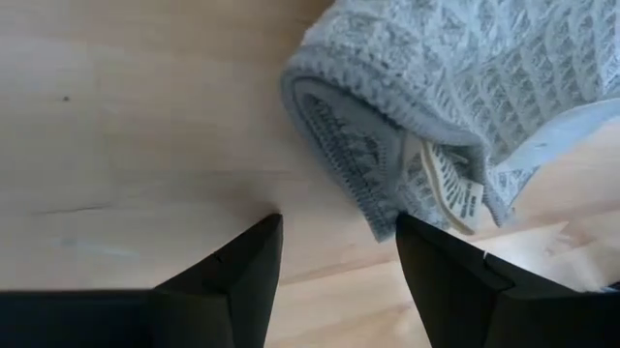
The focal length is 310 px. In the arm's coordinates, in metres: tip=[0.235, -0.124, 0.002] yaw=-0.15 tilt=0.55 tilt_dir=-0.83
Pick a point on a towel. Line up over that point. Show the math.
Towel: at (479, 78)
Spot straight below the gripper: (328, 214)
Offset right in the image ≈ 0.037 m
Offset up in the image ≈ 0.050 m
Image right, in the arm's axes = (cos(yaw), sin(yaw)) = (cos(-0.15), sin(-0.15)) = (0.989, -0.149)
Image up, in the arm's axes = (-sin(yaw), cos(yaw)) = (0.149, 0.989)
Move = offset right × image right + offset up × image up = 0.037 × (0.989, -0.149) + 0.050 × (0.149, 0.989) = (0.044, 0.044) m
Goal = tip + move = (0.235, -0.124) + (0.044, 0.044) = (0.279, -0.080) m
Distance to move = √(0.044² + 0.044²) = 0.062 m
Lined up before the move (within 0.02 m)? 0.062 ≥ 0.02, so no
